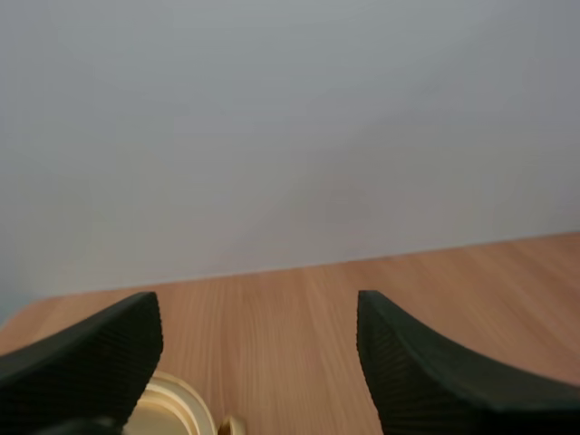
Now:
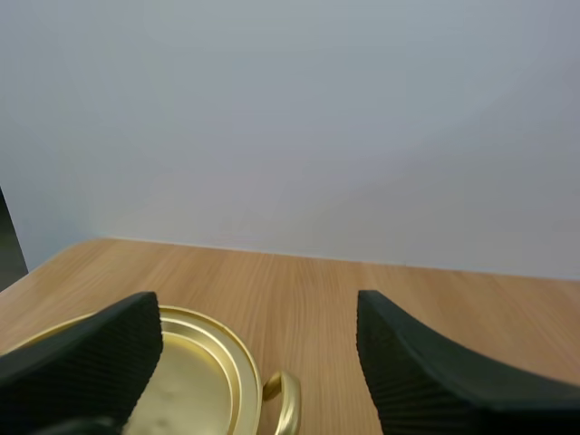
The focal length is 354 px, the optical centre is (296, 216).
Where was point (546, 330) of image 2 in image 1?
hidden
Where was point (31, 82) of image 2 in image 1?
out of view
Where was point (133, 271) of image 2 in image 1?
out of view
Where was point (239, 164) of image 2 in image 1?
hidden
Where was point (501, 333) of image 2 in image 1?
hidden
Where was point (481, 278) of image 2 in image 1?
hidden
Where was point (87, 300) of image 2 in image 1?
out of view
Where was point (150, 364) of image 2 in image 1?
on the gripper
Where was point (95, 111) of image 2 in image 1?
out of view
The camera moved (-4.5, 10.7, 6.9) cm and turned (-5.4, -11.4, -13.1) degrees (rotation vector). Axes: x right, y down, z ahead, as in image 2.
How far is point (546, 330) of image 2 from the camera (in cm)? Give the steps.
Match in image 1: hidden, so can't triangulate
Depth: about 39.5 cm
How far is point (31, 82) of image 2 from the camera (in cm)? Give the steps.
Match in image 1: out of view, so can't triangulate
Depth: about 44.1 cm
